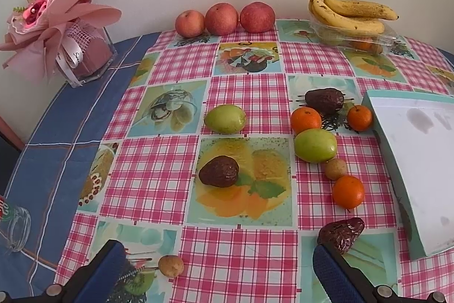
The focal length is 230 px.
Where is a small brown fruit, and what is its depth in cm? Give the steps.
Location: (220, 173)
Edge pixels: (202, 167), (237, 174)
Size in pixels = √((237 − 202)² + (174 − 167)²) = 36 px
Real size ≈ 4.0 cm
Distance from the camera = focal length × real size / size in pixels = 230 × 4.0 / 36 = 25.6 cm
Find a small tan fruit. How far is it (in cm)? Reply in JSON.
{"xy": [334, 169], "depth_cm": 21.6}
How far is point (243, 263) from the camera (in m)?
0.208
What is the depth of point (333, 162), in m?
0.219
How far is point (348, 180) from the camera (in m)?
0.201
